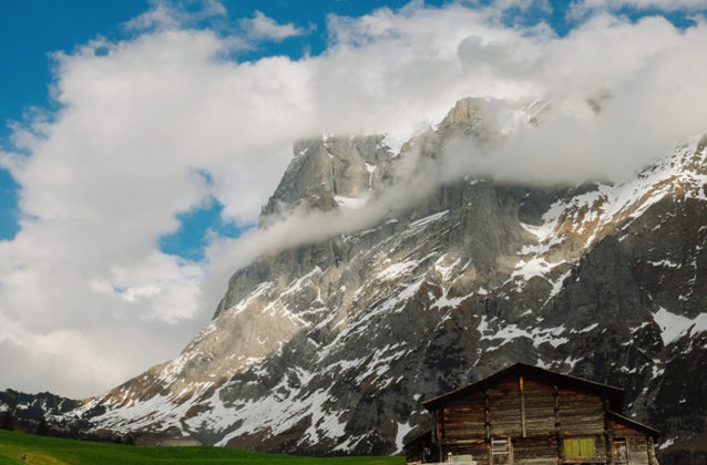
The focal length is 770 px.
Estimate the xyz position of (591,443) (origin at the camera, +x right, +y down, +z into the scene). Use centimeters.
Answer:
(1936, 1728, 6315)

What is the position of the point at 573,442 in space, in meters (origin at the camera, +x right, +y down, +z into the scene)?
(18.00, 17.27, 63.40)

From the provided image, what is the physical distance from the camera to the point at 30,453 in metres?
67.0

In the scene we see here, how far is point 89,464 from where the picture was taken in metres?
67.2

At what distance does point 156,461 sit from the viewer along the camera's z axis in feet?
242

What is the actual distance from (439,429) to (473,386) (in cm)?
465

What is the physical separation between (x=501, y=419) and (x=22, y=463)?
1493 inches

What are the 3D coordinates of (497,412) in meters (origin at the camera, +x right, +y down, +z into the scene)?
(12.07, 15.23, 65.00)

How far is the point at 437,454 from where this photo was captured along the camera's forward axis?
65988mm

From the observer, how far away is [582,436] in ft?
208

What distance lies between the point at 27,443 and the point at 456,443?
41.1 meters

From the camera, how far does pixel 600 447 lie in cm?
6297

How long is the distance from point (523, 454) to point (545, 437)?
2286 mm

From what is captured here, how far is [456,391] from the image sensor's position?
66424 millimetres

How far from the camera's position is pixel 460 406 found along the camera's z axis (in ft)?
216

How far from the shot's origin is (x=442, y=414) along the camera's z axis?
216 feet
